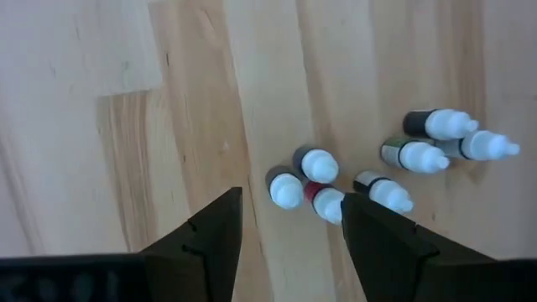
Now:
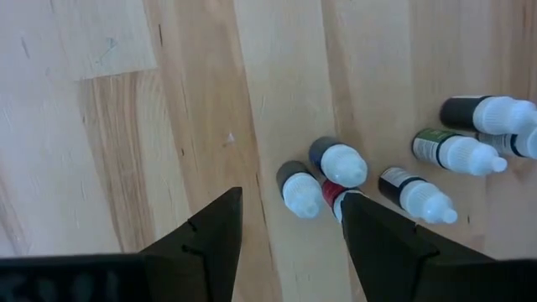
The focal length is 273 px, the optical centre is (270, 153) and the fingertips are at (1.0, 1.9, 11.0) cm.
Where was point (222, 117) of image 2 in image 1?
[219, 129]
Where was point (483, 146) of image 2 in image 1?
[433, 149]
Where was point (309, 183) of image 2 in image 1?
[291, 182]
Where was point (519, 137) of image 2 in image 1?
[464, 142]
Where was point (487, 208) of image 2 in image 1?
[448, 205]
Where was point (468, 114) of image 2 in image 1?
[422, 124]
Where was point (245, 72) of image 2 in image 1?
[238, 90]
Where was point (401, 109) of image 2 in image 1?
[370, 121]
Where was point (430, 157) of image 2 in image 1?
[394, 160]
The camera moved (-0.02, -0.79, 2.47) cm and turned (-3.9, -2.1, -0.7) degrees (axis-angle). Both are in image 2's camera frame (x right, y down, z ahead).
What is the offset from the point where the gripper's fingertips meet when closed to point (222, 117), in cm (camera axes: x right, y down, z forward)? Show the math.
Same point in image 1: (219, 129)
Lens distortion: small
With the camera's turn undone = (219, 129) rotated by (3.9, 2.1, 0.7) degrees = (229, 110)
Shift in x = 229 - 222 = 7 px, too small to triangulate
Estimated depth: about 14.2 cm
Right of the camera = (x - centre x) * depth / focal length = (222 - 270) * 14.2 / 273 = -2.5 cm
Down from the camera = (y - centre y) * depth / focal length = (117 - 153) * 14.2 / 273 = -1.9 cm
From the fingertips = (right, down, depth) - fingertips = (-2.5, -1.9, 14.2) - (1.0, 1.9, 11.0) = (-3.5, -3.8, 3.2) cm
Between the fingers? no
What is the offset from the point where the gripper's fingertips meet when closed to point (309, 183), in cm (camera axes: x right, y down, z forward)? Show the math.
Same point in image 1: (291, 182)
Lens distortion: small
With the camera's turn undone = (291, 182) rotated by (3.9, 2.1, 0.7) degrees = (301, 164)
Shift in y = 164 - 183 = -19 px
Pixels from centre = 164 - 153 = 11 px
Depth = (focal length * move down - pixels from centre * move ahead) / shift = (273 * (-0.79) - 11 * 2.47) / (-19) = (-215.67 - 27.17) / (-19) = -242.84 / (-19) = 12.8 cm
Right of the camera = (x - centre x) * depth / focal length = (309 - 270) * 12.8 / 273 = 1.8 cm
Down from the camera = (y - centre y) * depth / focal length = (183 - 153) * 12.8 / 273 = 1.4 cm
From the fingertips = (right, down, depth) - fingertips = (1.8, 1.4, 12.8) - (1.0, 1.9, 11.0) = (0.8, -0.5, 1.8) cm
Between the fingers? no
